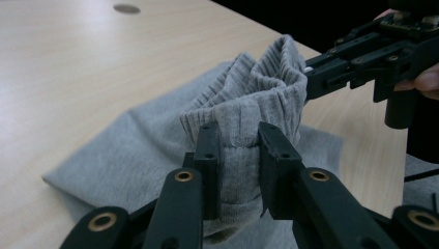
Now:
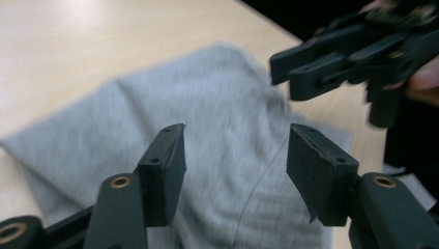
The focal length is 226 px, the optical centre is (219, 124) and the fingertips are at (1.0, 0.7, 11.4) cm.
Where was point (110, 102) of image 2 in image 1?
[125, 129]
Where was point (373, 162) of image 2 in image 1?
[394, 163]
